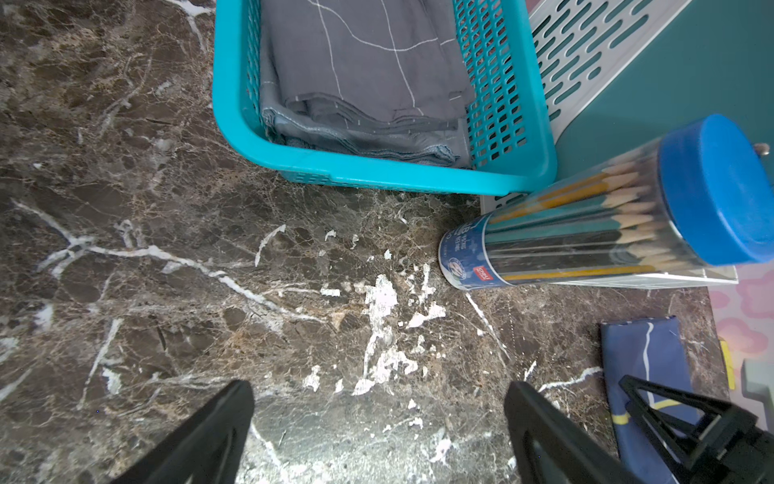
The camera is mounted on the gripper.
in-plane offset from the gripper axis to the teal basket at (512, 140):
right by 12.4 cm / up by 5.3 cm
fingers to the teal basket forward along the tool axis:
20.3 cm
